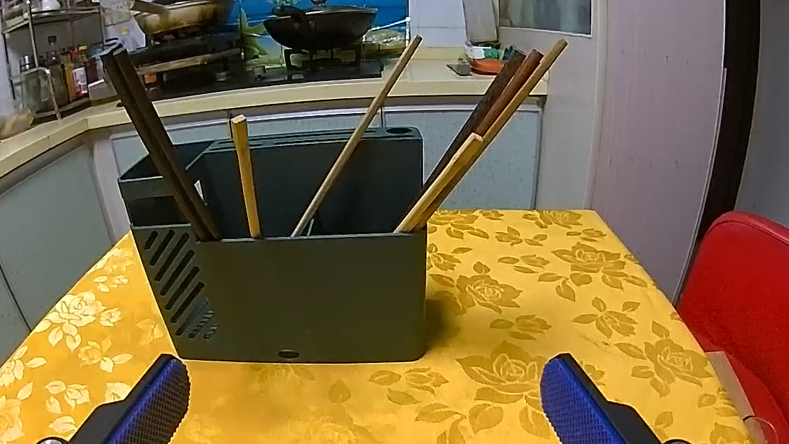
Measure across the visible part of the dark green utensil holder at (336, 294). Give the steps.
Physical span ≈ 17.3 cm
Edges: (269, 137), (279, 361)
Span in pixels = √((279 − 269)² + (361 − 137)²) = 224 px
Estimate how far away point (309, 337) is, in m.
0.324
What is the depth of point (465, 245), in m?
0.486
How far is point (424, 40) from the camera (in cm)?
139.7
